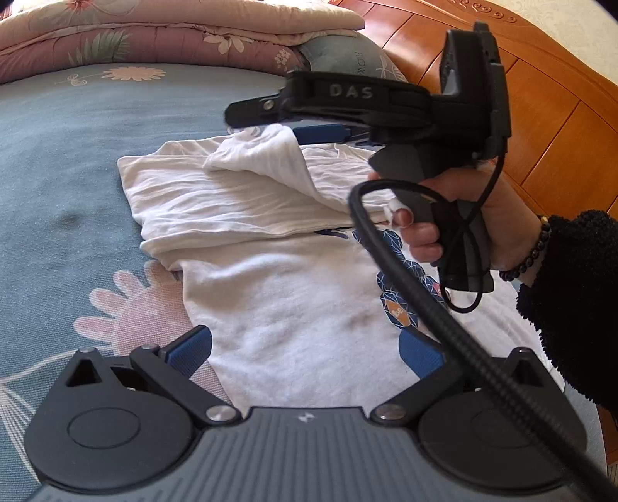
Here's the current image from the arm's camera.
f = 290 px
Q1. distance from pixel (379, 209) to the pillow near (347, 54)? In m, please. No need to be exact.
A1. 0.68

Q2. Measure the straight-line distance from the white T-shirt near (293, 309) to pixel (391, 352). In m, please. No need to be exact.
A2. 0.09

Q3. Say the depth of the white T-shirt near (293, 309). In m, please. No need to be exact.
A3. 0.21

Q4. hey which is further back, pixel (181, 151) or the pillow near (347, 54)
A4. pillow near (347, 54)

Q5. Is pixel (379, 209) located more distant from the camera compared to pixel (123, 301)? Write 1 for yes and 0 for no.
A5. 1

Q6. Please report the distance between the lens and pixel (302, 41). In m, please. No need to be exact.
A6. 0.74

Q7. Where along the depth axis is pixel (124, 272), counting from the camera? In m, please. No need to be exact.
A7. 0.18

